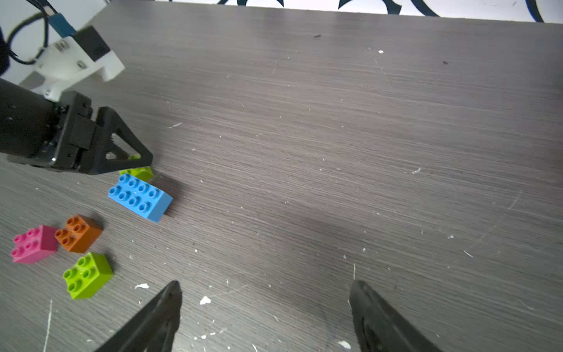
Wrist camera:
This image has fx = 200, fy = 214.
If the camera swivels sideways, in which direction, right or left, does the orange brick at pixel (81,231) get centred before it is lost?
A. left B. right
A
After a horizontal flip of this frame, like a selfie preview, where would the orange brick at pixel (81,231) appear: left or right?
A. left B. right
B
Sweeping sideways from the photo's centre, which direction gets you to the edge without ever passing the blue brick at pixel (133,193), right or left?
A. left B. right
B
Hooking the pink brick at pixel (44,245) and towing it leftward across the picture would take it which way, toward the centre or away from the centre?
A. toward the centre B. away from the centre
B
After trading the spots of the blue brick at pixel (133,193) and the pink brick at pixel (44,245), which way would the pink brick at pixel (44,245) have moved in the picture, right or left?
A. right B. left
A
